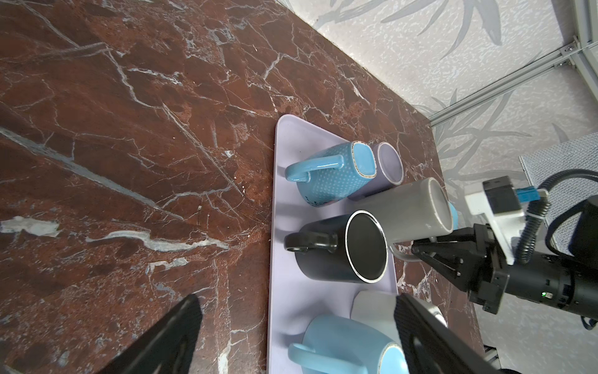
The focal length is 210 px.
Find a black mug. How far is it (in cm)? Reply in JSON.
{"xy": [339, 246], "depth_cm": 23.4}
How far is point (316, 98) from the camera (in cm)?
43.2
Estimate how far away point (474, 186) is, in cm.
26.3
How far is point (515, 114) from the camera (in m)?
0.661
